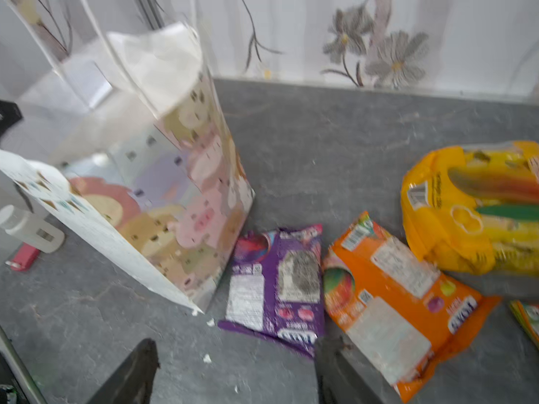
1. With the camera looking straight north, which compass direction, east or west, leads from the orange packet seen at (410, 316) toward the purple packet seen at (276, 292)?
west
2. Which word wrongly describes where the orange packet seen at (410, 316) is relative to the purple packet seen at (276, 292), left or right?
left
